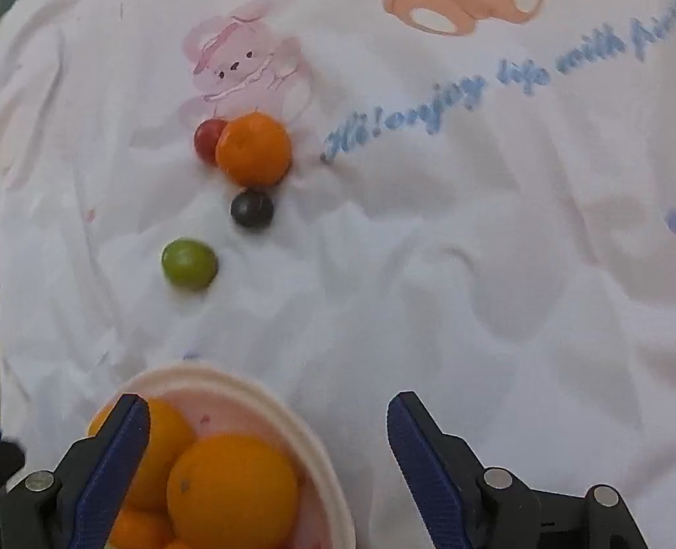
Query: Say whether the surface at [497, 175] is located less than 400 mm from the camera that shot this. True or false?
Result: true
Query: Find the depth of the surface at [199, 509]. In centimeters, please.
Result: 14.2 cm
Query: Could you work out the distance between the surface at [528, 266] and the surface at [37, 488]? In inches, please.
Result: 7.2 in
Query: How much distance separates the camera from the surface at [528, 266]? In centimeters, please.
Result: 16.2 cm
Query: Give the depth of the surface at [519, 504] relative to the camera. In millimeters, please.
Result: 67 mm
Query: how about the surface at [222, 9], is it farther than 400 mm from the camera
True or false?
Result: false
